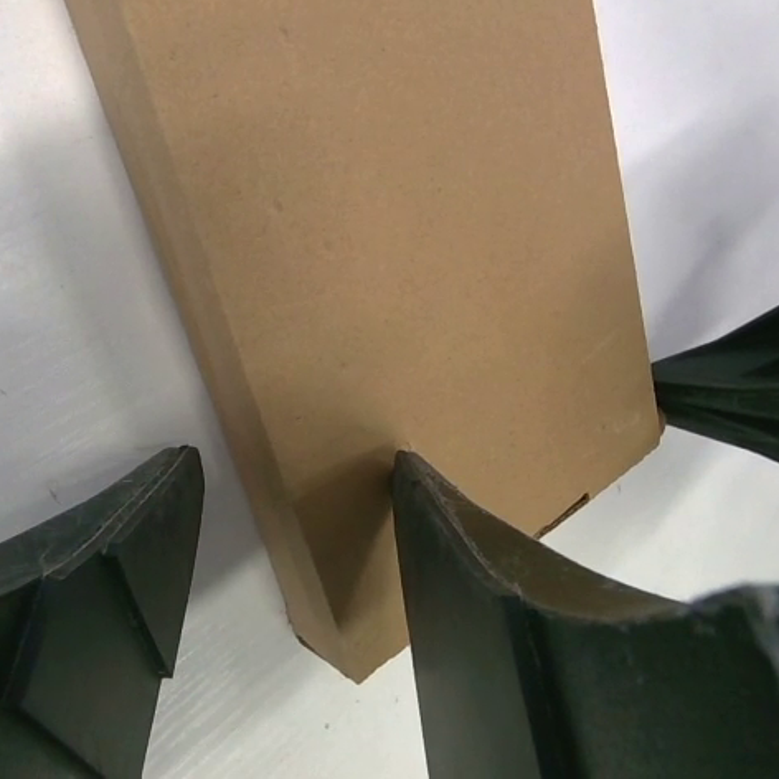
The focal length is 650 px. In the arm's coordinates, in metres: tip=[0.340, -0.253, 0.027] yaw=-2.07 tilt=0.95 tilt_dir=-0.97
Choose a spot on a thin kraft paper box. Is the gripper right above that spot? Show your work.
Thin kraft paper box: at (375, 172)
Where the gripper would land: (289, 454)
Gap right in the picture ≈ 0.017 m
Gap up in the picture ≈ 0.064 m
Picture right, in the arm's axes = (cos(yaw), sin(yaw)) = (cos(-2.07), sin(-2.07)) = (-0.479, -0.878)
Picture up, in the arm's axes = (-sin(yaw), cos(yaw)) = (0.878, -0.479)
Move = gap right × picture right + gap up × picture up = 0.017 × (-0.479, -0.878) + 0.064 × (0.878, -0.479) = (0.048, -0.046) m
New position = tip + move = (0.340, -0.253) + (0.048, -0.046) = (0.388, -0.299) m
Length of the move = √(0.048² + (-0.046)²) = 0.066 m
Lined up (within 0.02 m)? 0.066 ≥ 0.02, so no
